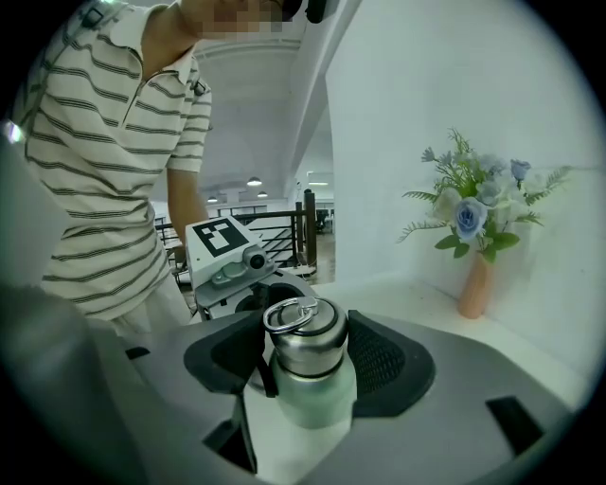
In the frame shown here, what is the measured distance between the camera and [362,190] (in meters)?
0.615

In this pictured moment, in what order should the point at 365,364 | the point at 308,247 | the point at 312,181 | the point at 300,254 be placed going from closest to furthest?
the point at 365,364 → the point at 308,247 → the point at 300,254 → the point at 312,181

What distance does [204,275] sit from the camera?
123mm

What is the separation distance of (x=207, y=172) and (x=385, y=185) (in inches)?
176.13

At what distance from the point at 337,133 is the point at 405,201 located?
687 millimetres

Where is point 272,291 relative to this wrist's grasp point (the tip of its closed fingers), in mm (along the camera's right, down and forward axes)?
(-30, 4, 55)

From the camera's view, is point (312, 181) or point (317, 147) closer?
point (317, 147)

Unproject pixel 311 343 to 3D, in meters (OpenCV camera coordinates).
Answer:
(0.005, 0.056, 0.070)

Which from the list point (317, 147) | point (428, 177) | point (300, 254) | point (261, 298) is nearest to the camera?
point (261, 298)

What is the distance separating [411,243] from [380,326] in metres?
0.426

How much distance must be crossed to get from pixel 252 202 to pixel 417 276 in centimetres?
432.2

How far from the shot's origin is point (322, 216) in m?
4.124

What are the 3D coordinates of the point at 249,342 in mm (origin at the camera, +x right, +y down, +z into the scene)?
(-31, 58, 70)

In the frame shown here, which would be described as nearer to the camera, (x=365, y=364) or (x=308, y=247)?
(x=365, y=364)

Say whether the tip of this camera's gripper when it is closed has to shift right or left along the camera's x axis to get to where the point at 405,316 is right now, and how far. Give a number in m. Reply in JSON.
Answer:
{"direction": "right", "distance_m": 0.208}

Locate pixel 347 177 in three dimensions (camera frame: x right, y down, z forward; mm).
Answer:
(243, -363, 741)

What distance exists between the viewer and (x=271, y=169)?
366.8 cm

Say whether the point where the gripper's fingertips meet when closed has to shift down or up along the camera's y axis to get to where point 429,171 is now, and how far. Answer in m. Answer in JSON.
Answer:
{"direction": "up", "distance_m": 0.238}

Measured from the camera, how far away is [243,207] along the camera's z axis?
3.953 metres

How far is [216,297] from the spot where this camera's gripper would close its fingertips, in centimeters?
7.9

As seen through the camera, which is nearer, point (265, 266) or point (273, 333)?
point (273, 333)

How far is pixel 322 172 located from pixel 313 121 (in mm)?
2476

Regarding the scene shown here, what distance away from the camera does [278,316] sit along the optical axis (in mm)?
85

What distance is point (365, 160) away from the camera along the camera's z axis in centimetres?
54.9

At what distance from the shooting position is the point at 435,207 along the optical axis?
20.6 cm

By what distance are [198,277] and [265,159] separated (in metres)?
3.917

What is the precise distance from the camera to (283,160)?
133.67 inches
